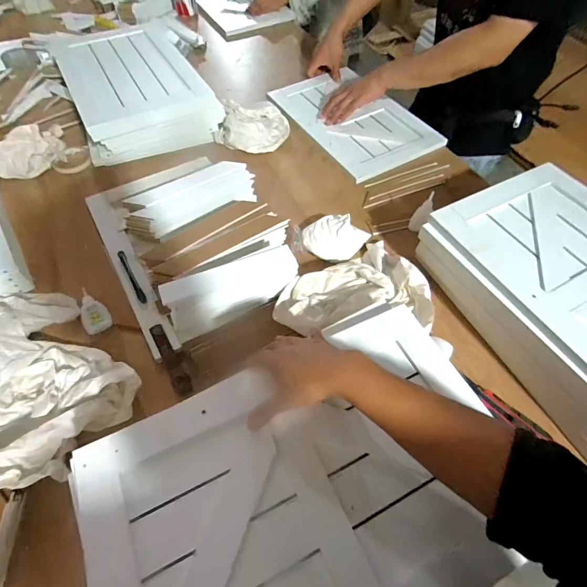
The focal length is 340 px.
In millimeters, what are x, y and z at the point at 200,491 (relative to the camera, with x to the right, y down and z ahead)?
(-92, 196, 339)

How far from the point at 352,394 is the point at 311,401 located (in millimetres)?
42

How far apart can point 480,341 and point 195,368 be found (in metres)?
0.456

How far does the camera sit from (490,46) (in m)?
0.699

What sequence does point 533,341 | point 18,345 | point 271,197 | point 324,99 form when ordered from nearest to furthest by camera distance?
point 533,341 → point 18,345 → point 271,197 → point 324,99

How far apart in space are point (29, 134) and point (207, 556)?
89.1 cm

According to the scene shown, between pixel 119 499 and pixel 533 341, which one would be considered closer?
pixel 119 499

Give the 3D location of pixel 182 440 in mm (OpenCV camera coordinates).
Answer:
(-118, 157, 365)

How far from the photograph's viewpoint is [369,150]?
2.696 feet

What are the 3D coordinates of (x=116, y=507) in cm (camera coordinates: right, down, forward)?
(-17.0, 20.5, 32.7)

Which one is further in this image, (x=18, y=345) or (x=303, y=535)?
(x=18, y=345)

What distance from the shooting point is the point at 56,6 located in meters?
1.260

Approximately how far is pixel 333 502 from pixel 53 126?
3.152 feet

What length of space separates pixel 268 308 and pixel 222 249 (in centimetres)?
13.1

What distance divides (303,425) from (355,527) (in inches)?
4.11

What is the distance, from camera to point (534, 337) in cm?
45.3

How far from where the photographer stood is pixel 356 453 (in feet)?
1.190

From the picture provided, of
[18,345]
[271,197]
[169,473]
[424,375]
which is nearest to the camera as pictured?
[169,473]

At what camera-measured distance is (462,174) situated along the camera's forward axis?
30.54 inches

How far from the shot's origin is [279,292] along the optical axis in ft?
1.846

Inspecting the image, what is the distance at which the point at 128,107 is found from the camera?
0.729m

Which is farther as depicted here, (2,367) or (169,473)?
(2,367)

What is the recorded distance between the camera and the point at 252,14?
121.8 cm
